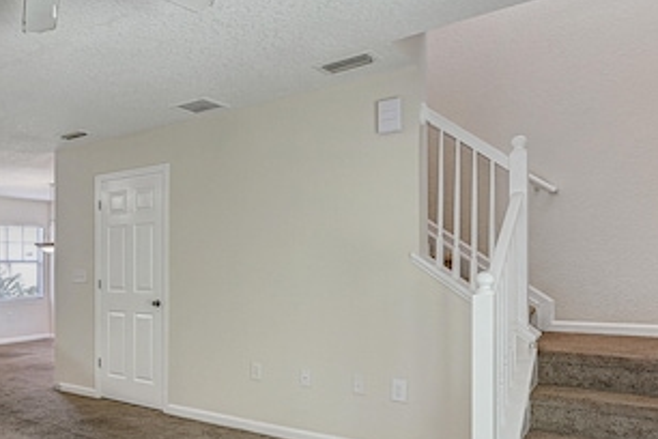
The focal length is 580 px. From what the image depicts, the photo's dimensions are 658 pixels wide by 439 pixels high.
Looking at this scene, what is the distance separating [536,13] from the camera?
183 inches

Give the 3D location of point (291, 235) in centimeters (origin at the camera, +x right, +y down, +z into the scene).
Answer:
(-30, 12, 416)

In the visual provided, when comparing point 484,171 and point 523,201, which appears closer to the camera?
point 523,201

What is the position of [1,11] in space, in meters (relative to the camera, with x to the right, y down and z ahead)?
(-1.48, -0.95, 2.47)

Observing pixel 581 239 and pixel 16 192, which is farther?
pixel 16 192

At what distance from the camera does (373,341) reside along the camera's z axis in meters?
3.83

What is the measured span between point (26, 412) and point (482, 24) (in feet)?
15.3

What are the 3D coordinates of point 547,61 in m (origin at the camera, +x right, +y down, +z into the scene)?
(1.39, -1.05, 4.59)

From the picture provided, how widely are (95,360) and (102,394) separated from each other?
0.33m

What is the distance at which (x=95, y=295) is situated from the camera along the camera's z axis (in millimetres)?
5067

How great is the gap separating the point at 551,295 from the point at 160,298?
113 inches

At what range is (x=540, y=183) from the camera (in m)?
4.48

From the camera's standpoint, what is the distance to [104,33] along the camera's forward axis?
2.85 m

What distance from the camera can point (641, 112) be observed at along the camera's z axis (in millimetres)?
4305

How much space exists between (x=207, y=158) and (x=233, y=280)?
988 mm

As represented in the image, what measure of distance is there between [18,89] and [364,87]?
2.24 m

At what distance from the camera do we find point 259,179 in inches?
170

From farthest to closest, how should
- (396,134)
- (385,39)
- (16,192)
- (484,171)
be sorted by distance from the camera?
(16,192) → (484,171) → (396,134) → (385,39)

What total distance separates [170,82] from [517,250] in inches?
88.5

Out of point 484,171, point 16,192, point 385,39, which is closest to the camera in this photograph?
point 385,39

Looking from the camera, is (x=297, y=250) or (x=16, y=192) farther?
(x=16, y=192)

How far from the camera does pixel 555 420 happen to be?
3.15 meters

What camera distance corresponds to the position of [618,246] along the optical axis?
4.31 meters
